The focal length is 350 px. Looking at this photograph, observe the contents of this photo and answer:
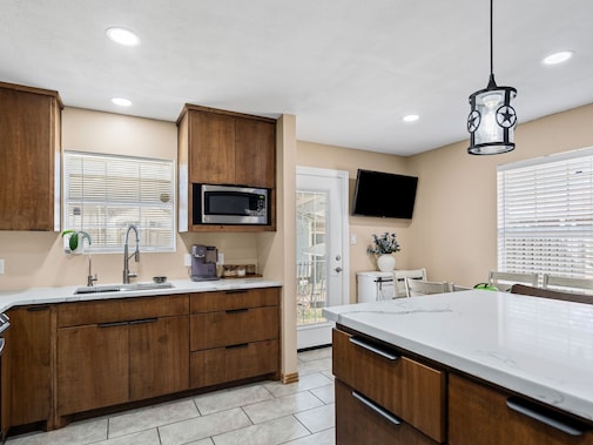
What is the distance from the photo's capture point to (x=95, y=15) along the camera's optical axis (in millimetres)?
1864

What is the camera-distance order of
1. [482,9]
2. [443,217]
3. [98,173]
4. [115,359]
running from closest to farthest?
[482,9] < [115,359] < [98,173] < [443,217]

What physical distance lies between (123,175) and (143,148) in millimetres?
311

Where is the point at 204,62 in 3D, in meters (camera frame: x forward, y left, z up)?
(2.36, 0.60, 1.05)

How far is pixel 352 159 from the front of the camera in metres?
4.54

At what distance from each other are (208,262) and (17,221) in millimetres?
1473

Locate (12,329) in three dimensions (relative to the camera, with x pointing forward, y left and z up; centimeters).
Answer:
(227, 183, -69)

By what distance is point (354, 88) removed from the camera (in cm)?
278

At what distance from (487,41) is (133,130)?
114 inches

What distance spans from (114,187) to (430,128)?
10.5 ft

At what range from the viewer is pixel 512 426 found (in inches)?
31.3

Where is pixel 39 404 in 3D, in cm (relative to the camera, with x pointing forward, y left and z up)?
(233, 172, -122)

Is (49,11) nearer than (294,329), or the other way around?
(49,11)

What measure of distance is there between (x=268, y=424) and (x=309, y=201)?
2440 millimetres

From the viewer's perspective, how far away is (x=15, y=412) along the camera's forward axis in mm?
2269

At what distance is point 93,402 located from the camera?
248 cm

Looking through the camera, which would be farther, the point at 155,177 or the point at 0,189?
the point at 155,177

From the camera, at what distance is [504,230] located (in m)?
3.68

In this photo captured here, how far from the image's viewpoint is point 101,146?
316 centimetres

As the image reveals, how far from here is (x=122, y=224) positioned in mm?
3250

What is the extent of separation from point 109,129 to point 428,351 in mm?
3239

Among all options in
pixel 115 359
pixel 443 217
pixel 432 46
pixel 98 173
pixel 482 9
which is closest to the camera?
pixel 482 9

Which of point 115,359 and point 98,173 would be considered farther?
point 98,173
